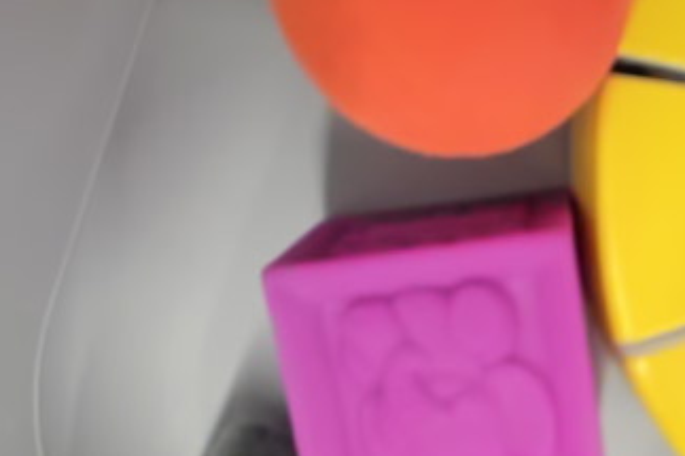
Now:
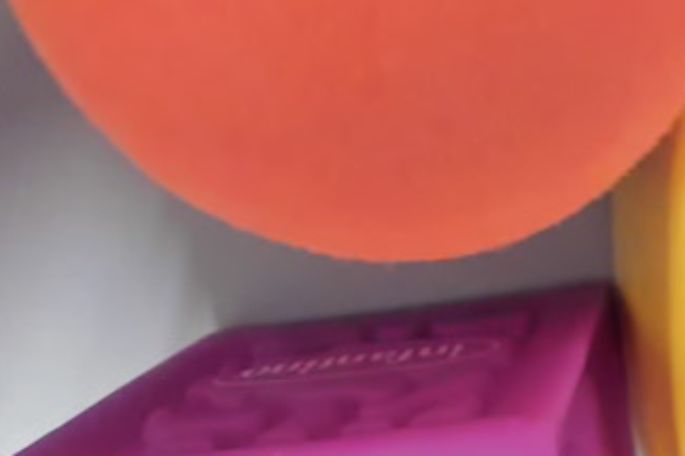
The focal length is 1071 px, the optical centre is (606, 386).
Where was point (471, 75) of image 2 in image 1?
[501, 60]
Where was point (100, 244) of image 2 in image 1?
[262, 161]
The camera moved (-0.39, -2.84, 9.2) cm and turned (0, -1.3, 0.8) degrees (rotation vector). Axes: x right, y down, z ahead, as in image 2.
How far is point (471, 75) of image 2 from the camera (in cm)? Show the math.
Match in image 1: (501, 60)
Lens distortion: small
Corrected for the turn = (501, 60) rotated by (0, 1.3, -0.8) degrees = (521, 62)
Disparity in x = 521 - 471 = 50 px
Pixels from centre = 521 - 606 = -85 px
Depth = (focal length * move right - pixels from centre * move ahead) / disparity = (1071 * (-0.39) - (-85) * 9.2) / 50 = (-417.69 - (-782)) / 50 = 364.31 / 50 = 7.3 cm
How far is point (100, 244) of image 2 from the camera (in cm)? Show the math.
Match in image 1: (262, 161)
Lens distortion: small
Corrected for the turn = (262, 161) rotated by (0, 1.3, -0.8) degrees = (286, 167)
Disparity in x = 286 - 100 = 186 px
Pixels from centre = 286 - 606 = -320 px
Depth = (focal length * move right - pixels from centre * move ahead) / disparity = (1071 * (-0.39) - (-320) * 9.2) / 186 = (-417.69 - (-2944)) / 186 = 2526.31 / 186 = 13.6 cm
